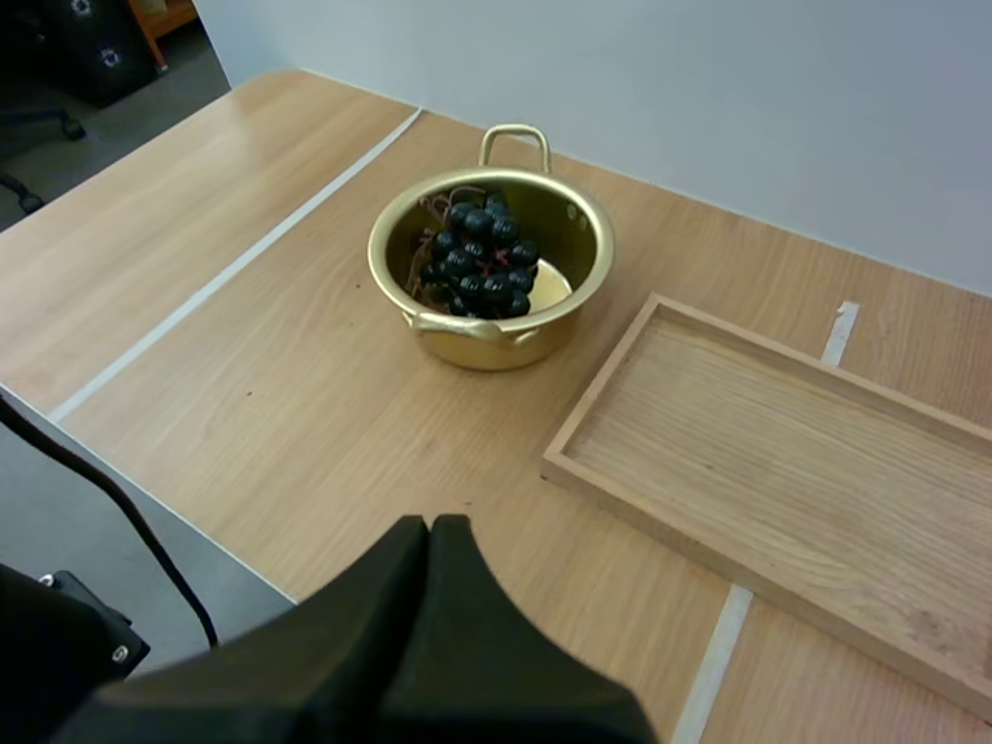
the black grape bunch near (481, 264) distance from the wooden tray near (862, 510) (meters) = 0.284
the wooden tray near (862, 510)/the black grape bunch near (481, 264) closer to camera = wooden tray
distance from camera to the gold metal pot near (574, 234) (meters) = 0.451
